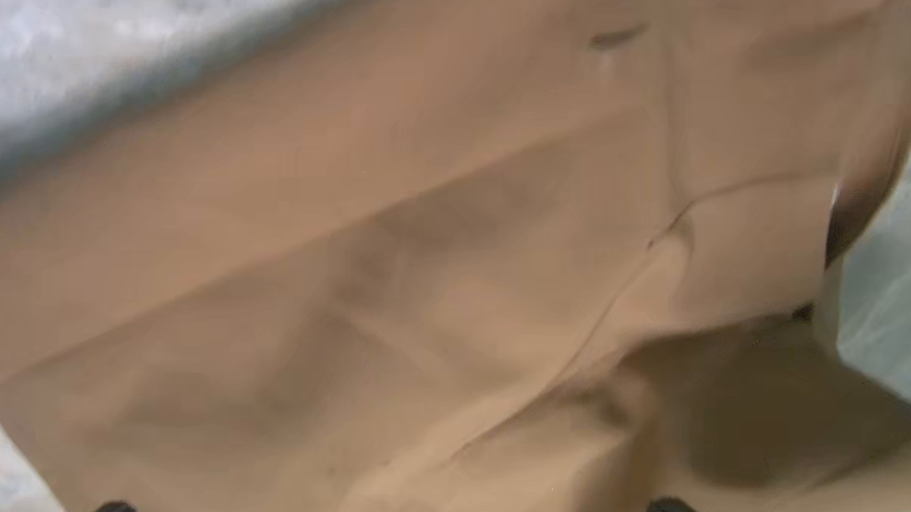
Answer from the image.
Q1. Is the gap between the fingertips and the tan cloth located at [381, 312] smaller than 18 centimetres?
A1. Yes

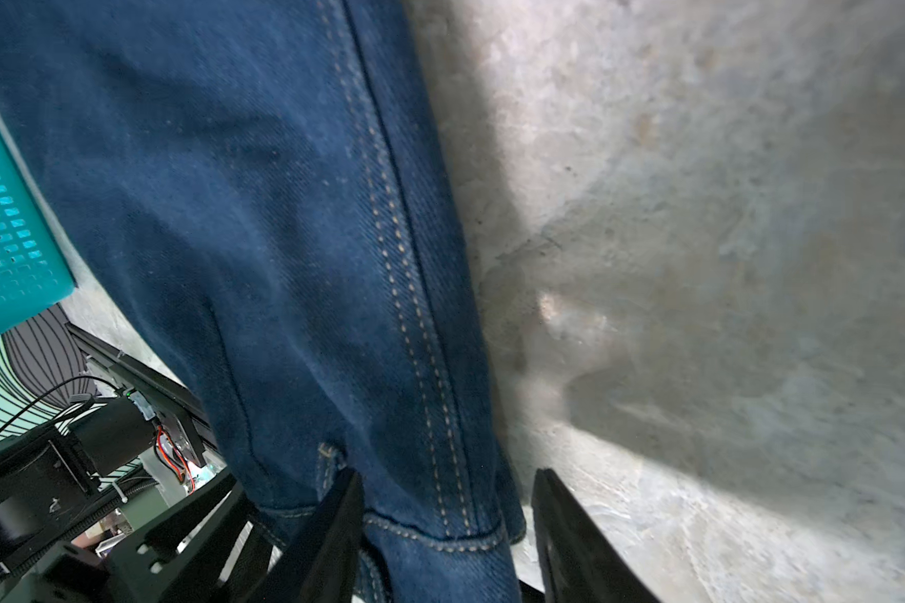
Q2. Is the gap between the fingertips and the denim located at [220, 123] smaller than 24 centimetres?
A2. Yes

